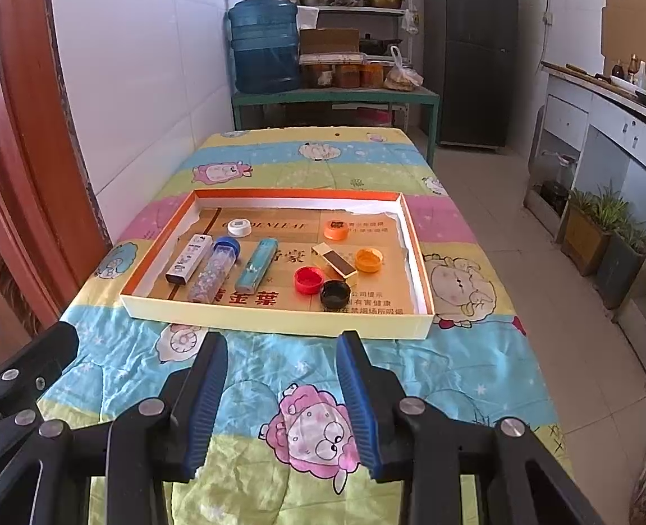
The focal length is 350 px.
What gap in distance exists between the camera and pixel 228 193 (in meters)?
0.47

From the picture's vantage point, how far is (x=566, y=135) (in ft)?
3.82

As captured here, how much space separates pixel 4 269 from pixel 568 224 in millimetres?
1790

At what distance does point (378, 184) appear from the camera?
1.832ft

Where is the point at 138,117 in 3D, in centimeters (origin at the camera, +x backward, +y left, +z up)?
(-48.4, 30.6, 24.6)

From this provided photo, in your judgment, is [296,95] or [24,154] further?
[296,95]

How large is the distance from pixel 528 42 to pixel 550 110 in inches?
42.57

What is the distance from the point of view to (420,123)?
2.48 m

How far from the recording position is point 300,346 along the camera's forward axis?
0.30m

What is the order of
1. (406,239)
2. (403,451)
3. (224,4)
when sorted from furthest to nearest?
1. (224,4)
2. (406,239)
3. (403,451)

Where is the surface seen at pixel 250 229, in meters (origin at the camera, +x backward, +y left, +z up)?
(-0.434, 0.093, 0.043)

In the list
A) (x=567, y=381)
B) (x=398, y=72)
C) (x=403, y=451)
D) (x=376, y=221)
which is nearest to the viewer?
(x=403, y=451)

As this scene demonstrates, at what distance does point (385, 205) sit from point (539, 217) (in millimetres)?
1423

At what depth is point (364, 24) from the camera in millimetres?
2042

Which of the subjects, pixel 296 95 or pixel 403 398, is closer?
pixel 403 398

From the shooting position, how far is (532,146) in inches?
63.70

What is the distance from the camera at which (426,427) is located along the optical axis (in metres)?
0.07

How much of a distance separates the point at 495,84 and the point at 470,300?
7.553 ft

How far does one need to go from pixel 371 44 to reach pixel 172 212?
217.0 cm

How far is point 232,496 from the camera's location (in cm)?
19.1

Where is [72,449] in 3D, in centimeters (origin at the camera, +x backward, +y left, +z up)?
(-5.6, 5.8, -4.6)

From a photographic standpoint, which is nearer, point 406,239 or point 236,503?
point 236,503

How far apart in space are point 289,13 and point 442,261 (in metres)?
1.15
